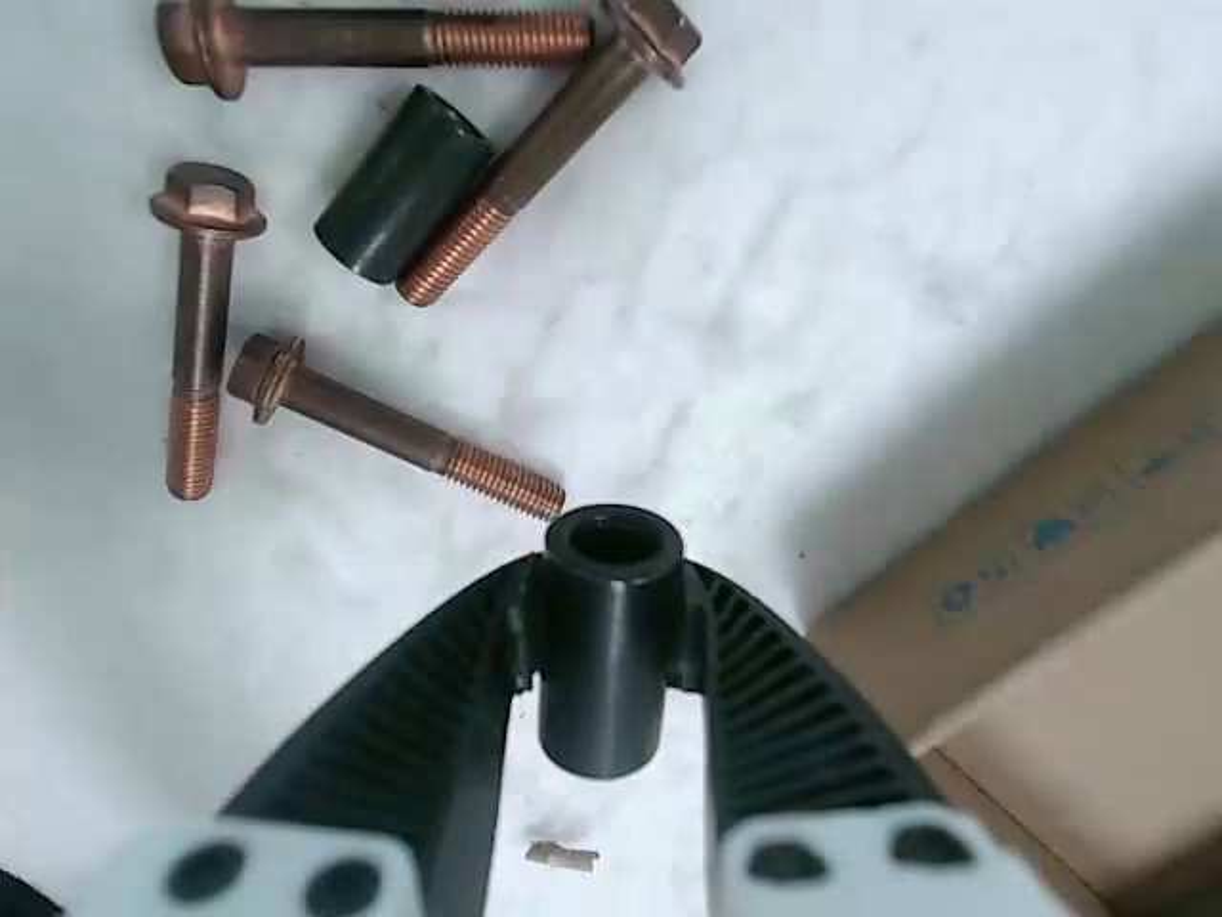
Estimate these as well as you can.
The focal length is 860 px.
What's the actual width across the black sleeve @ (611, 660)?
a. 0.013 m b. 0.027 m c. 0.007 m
b
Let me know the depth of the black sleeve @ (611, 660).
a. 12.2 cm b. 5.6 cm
a
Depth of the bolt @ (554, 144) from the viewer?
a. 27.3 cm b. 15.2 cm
b
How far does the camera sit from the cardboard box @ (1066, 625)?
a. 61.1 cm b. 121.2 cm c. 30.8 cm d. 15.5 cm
d
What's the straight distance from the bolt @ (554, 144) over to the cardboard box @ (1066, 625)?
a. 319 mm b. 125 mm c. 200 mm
b
